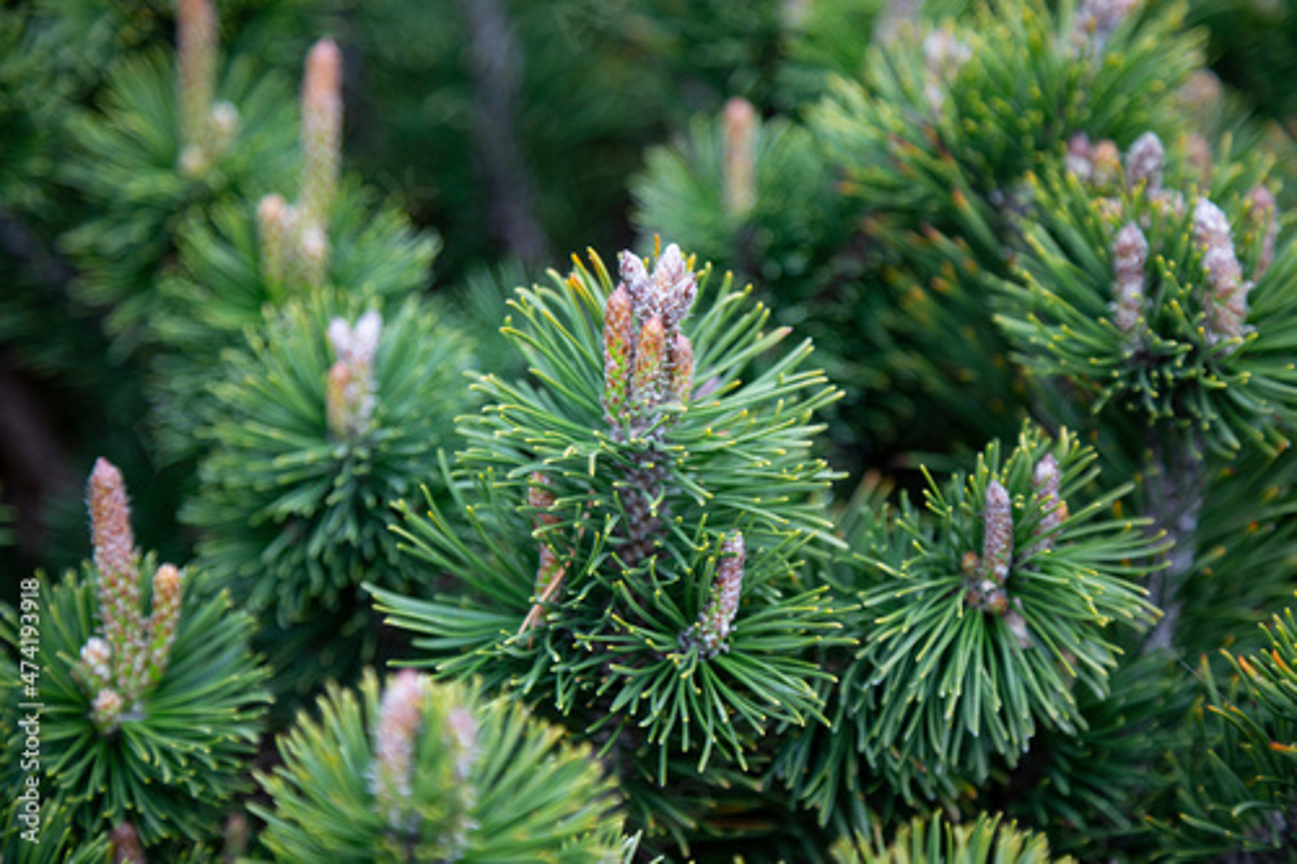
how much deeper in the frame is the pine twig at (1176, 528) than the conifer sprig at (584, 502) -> Roughly 0.058 meters
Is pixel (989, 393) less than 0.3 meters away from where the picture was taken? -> No
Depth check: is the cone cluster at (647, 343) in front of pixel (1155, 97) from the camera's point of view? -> Yes
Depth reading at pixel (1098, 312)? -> Roughly 0.413 meters
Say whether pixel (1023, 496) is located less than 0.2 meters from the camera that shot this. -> No
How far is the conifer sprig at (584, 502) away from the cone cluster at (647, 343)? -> Roughly 0.046 meters
